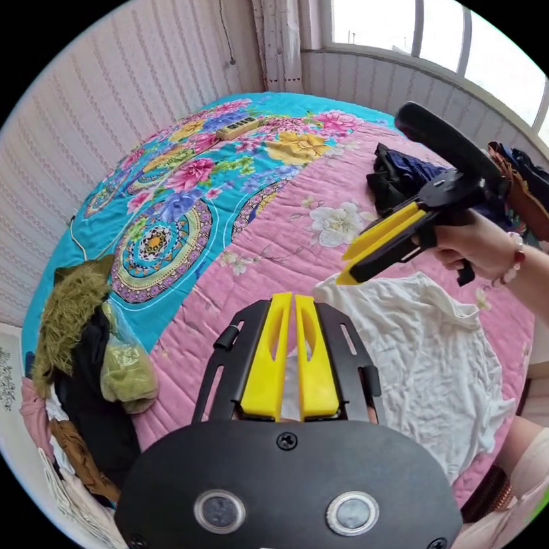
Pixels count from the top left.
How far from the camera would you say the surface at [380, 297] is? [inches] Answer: 9.6 in
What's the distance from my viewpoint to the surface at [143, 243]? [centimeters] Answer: 36.0 cm
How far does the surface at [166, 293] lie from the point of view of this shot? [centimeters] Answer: 29.7 cm
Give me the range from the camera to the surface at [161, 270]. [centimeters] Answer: 32.2 cm
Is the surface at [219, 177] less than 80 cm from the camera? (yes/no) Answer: yes
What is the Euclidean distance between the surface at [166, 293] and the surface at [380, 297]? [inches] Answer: 13.6 in
